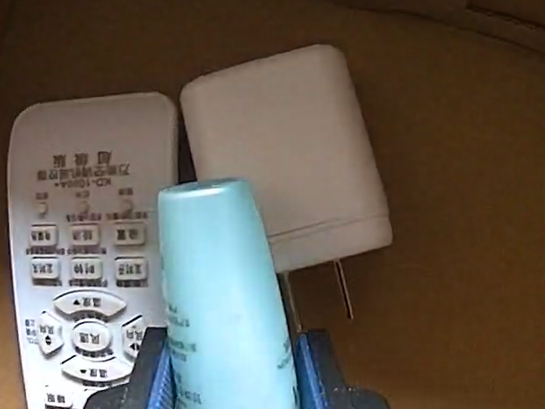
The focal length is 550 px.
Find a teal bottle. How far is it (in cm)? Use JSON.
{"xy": [225, 343], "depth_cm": 10.2}
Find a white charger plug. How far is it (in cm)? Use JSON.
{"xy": [287, 144], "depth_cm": 12.6}
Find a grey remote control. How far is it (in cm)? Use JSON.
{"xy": [82, 243], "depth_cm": 13.4}
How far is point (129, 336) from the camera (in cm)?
13.3
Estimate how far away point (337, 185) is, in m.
0.123
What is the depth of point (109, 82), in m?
0.156
